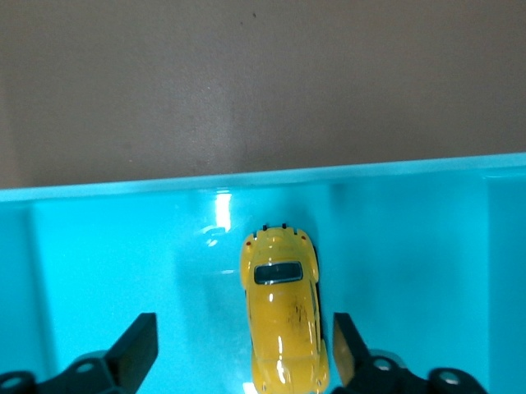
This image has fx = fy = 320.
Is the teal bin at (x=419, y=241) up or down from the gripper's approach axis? Up
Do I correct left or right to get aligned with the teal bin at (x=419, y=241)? Right
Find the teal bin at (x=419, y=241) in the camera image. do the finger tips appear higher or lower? Lower
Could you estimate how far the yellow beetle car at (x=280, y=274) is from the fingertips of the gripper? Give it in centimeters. 3.1 cm
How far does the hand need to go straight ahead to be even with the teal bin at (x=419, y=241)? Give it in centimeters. 3.2 cm
